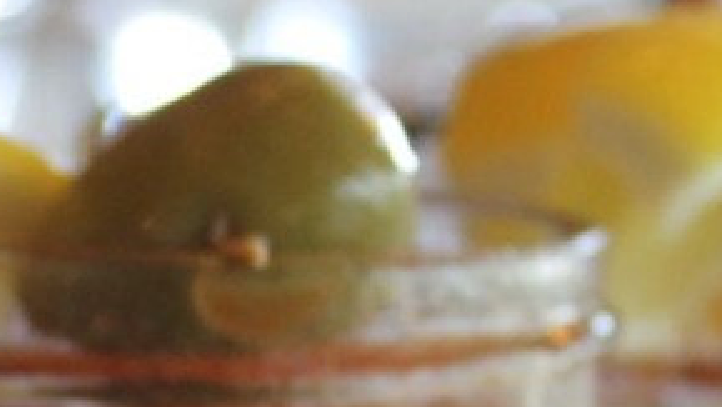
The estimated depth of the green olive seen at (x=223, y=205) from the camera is 0.38 meters.
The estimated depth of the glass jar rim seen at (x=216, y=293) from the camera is 0.37 meters.
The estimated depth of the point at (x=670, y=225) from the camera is 0.43 meters.
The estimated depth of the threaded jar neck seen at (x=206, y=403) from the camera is 0.37 meters.
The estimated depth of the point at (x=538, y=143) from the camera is 0.43 meters.
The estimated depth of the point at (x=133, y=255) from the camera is 0.37 meters.
